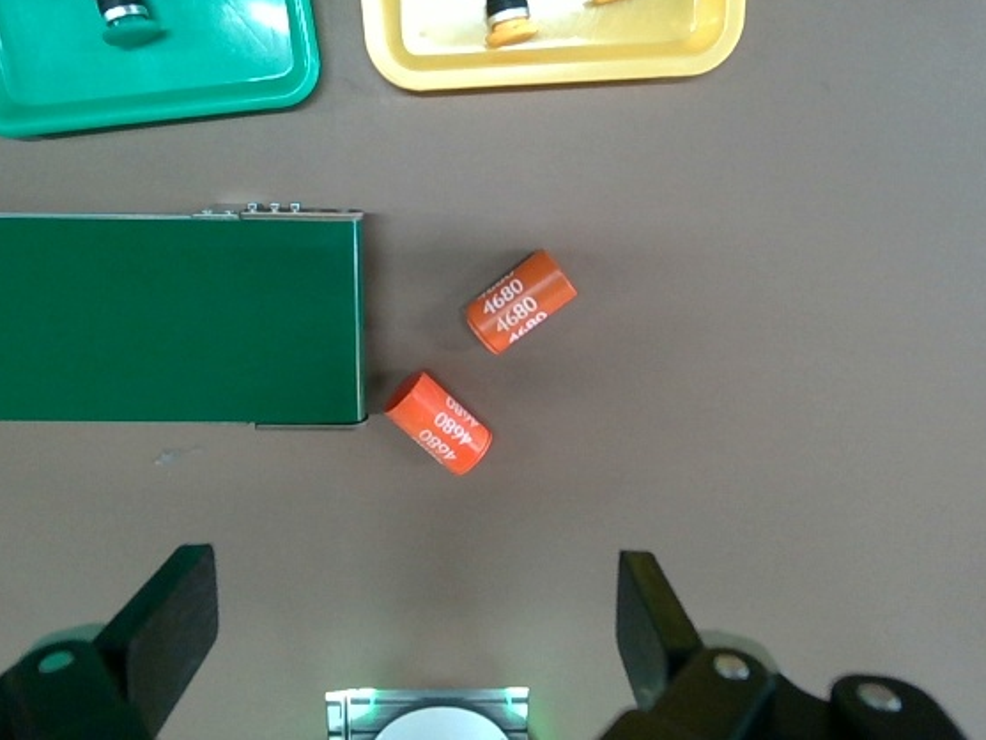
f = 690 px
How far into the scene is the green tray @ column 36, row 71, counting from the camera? 49.5 cm
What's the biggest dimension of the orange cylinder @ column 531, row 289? 7.9 cm
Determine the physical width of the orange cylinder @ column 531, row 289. 4.5 cm
